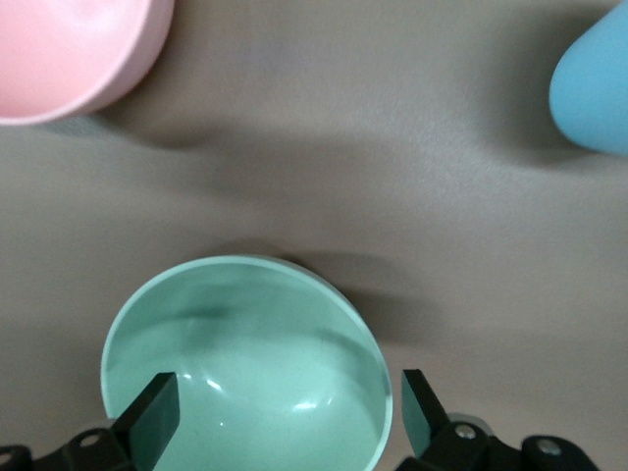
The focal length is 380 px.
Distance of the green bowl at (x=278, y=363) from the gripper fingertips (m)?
roughly 0.057 metres
